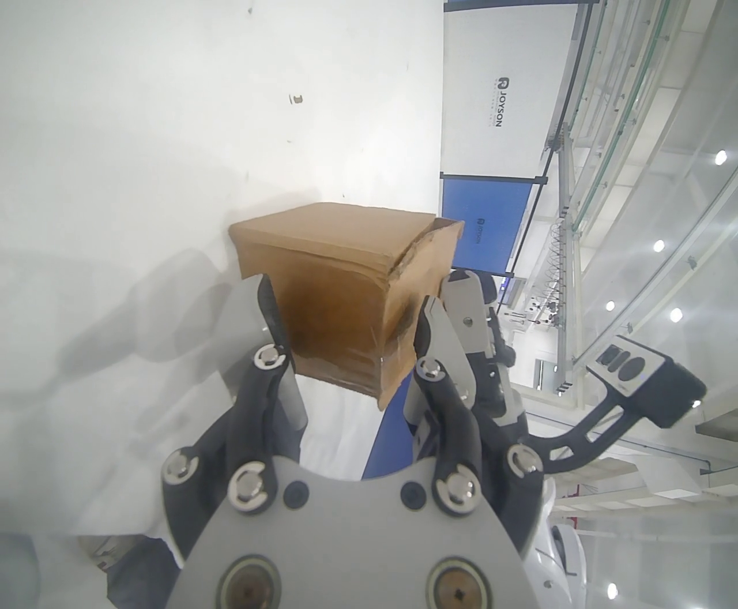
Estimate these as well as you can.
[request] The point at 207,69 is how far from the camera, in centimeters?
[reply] Maybe 9.9 cm.
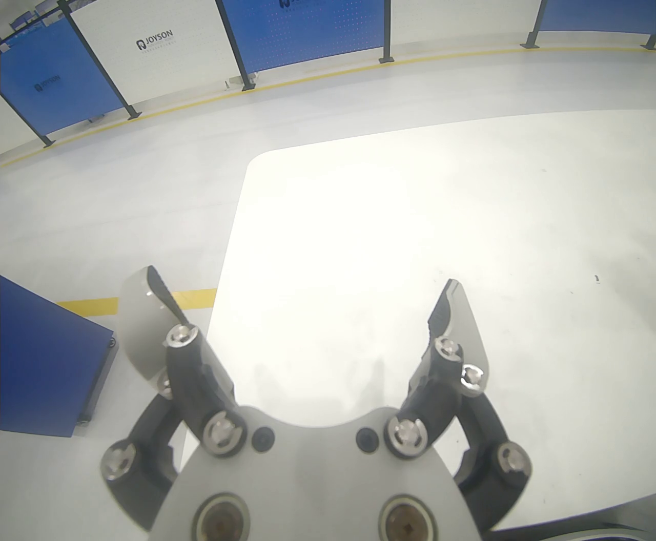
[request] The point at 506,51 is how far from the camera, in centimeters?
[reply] Maybe 220.4 cm.
